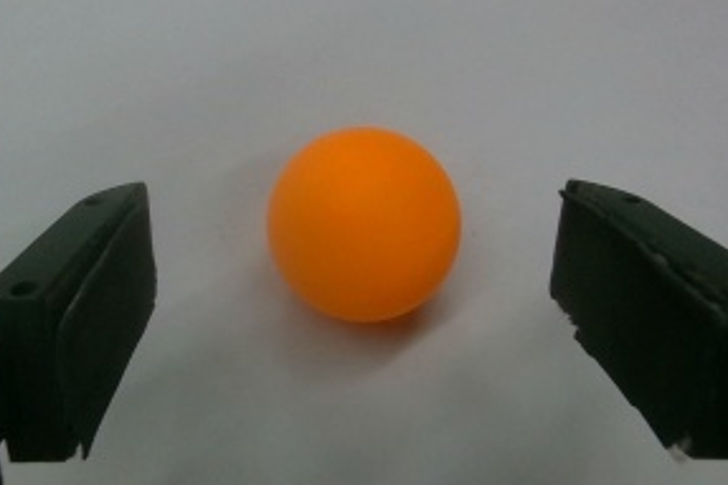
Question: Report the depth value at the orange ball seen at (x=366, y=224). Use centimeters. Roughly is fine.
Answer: 10 cm

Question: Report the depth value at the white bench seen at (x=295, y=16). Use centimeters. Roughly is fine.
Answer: 17 cm

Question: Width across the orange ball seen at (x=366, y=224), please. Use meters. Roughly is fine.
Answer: 0.04 m

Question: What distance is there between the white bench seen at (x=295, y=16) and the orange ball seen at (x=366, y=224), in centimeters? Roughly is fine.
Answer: 10 cm

